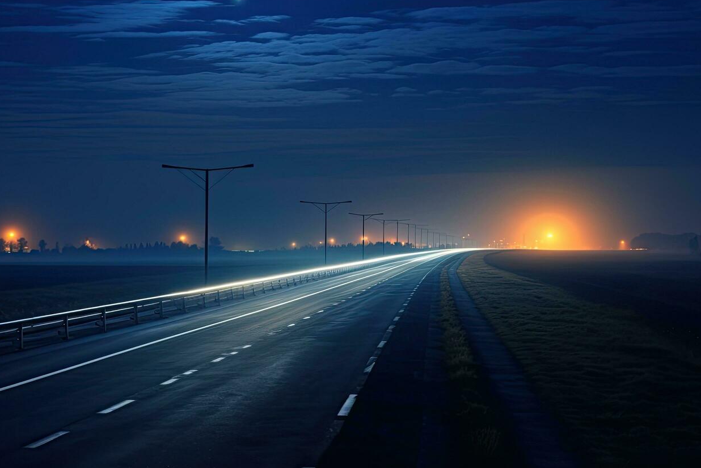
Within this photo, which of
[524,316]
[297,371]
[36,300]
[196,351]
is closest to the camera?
[297,371]

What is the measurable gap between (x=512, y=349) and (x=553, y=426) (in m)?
11.2

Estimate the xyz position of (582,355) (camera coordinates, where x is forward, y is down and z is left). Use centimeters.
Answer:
(2308, 371, -712)

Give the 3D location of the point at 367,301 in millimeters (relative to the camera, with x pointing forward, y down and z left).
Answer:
(49268, 4362, -1127)

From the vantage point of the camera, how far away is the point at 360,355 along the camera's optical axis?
23317 mm

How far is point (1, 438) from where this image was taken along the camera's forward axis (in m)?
12.3

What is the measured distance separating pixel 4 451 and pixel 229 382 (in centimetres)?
716

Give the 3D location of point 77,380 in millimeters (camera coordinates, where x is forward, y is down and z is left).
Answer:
(18770, 3556, 6629)

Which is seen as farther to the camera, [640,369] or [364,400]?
[640,369]

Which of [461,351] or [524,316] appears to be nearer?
[461,351]

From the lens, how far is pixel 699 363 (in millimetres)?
21930

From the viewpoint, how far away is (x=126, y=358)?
75.4 ft

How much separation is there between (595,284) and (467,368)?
59.5 m

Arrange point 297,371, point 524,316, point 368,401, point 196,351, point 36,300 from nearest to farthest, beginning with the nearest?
point 368,401 → point 297,371 → point 196,351 → point 524,316 → point 36,300

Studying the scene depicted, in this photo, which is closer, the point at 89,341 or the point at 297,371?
the point at 297,371

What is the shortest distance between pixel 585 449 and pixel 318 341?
16448 millimetres

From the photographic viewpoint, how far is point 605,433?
505 inches

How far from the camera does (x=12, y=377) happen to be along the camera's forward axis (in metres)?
19.4

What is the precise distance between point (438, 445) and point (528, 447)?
55.3 inches

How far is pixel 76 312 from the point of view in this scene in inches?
1240

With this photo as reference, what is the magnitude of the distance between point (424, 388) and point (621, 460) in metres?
6.62

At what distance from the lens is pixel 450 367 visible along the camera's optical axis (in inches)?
787

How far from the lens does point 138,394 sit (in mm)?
16587
